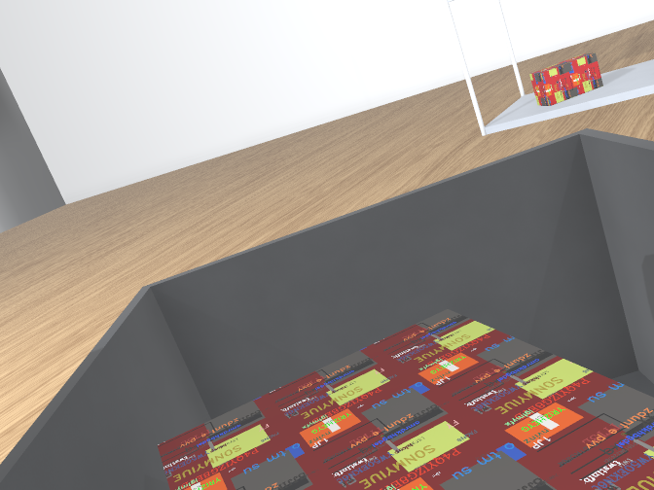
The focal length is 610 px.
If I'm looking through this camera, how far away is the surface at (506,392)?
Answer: 0.251 metres.
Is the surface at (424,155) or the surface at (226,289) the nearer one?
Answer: The surface at (226,289).
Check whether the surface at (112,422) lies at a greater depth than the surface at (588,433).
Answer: Yes.
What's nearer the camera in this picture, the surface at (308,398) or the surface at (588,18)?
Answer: The surface at (308,398).
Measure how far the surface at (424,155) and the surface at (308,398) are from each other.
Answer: 1.198 metres.
